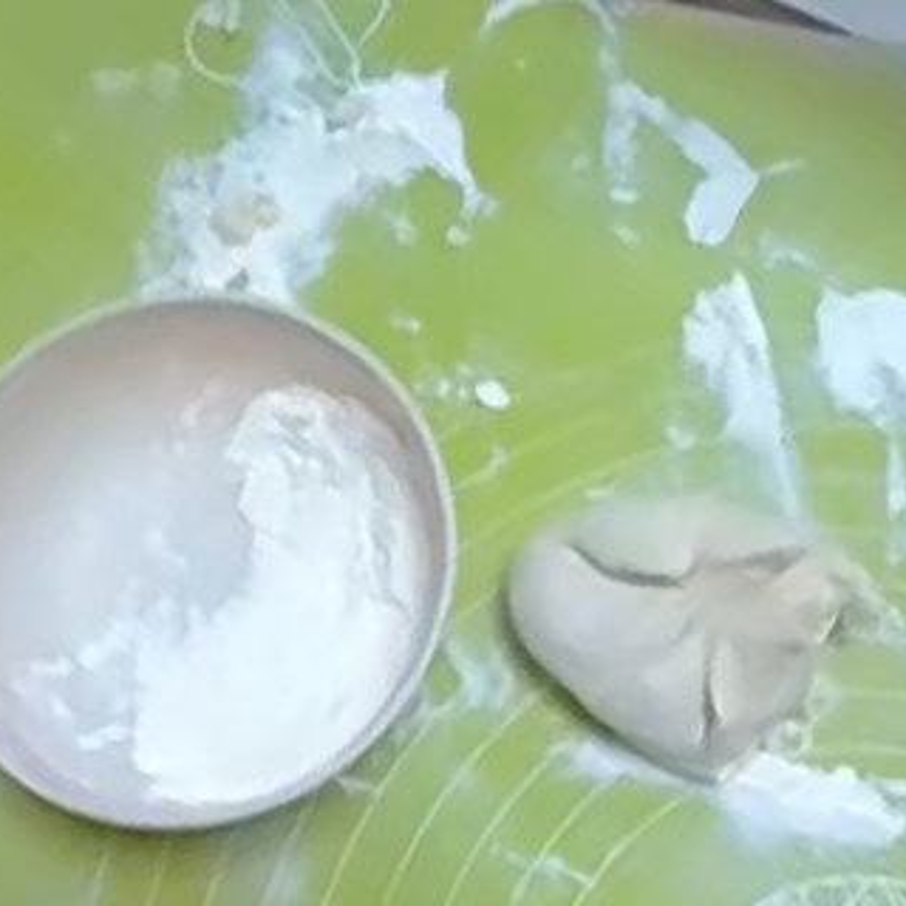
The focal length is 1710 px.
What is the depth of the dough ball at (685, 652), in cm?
38.2
